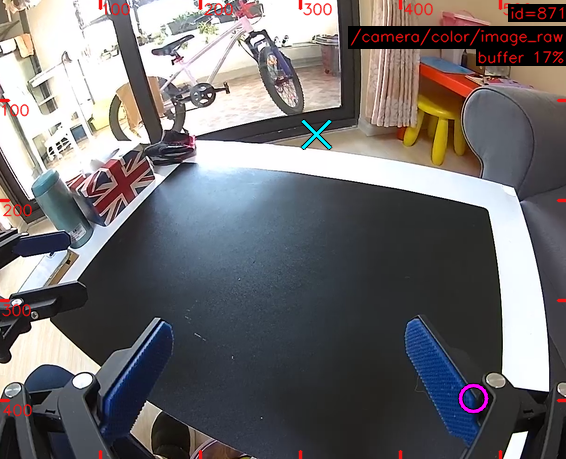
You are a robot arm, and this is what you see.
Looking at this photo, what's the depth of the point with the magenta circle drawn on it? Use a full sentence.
The scene depth at the point with the magenta circle drawn on it is 0.2ft.

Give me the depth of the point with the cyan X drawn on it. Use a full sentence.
Looking through the camera, the point with the cyan X drawn on it is about 5.1ft away.

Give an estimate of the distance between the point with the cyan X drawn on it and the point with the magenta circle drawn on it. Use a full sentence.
Going straight from the point with the cyan X drawn on it to the point with the magenta circle drawn on it covers 5.3ft.

